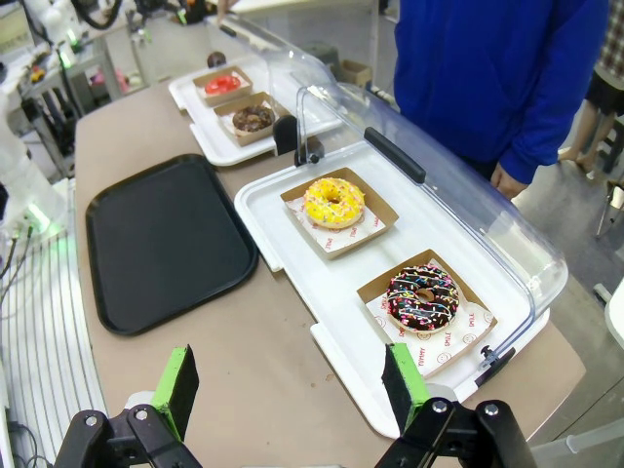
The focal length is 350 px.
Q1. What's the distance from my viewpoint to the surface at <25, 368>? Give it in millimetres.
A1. 538

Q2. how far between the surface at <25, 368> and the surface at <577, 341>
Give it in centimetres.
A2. 190.1

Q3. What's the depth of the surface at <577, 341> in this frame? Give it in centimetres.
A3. 119.4

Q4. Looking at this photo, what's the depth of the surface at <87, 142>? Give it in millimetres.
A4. 771

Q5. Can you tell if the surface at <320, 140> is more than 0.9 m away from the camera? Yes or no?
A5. no

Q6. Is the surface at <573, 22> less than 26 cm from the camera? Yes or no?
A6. no

